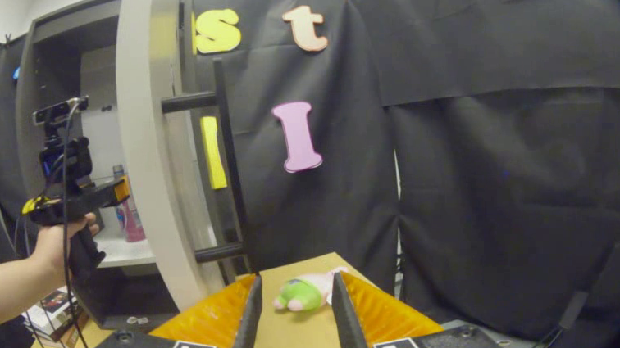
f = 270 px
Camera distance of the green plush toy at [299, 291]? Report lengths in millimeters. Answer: It's 633 mm away.
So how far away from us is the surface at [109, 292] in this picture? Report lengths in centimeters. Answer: 50.9 cm from the camera.
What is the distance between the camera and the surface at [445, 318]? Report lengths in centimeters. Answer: Roughly 112.3 cm from the viewpoint.
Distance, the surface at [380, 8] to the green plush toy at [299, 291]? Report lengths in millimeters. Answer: They're about 1292 mm apart.
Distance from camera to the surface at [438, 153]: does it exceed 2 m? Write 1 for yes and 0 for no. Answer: 0
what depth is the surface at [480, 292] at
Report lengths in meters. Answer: It's 0.895 m away.
